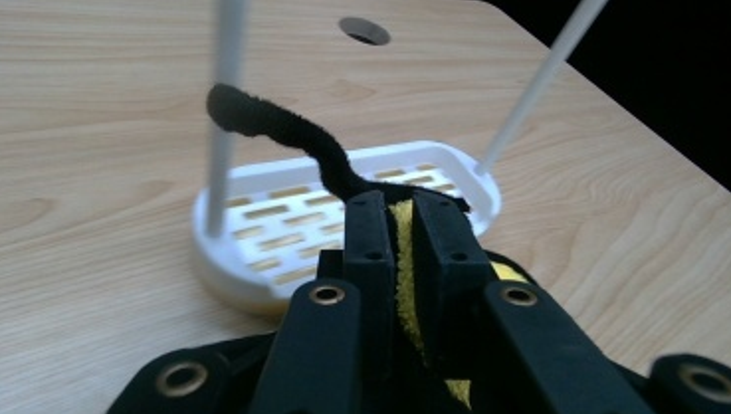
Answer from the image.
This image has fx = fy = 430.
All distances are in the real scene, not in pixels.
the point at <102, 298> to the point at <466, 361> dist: 0.149 m
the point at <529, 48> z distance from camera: 0.496 m
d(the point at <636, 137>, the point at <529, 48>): 0.157 m
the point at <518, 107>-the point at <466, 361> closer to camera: the point at <466, 361>
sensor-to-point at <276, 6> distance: 0.373 m
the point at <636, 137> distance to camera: 0.419 m
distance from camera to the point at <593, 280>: 0.262 m
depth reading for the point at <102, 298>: 0.165 m
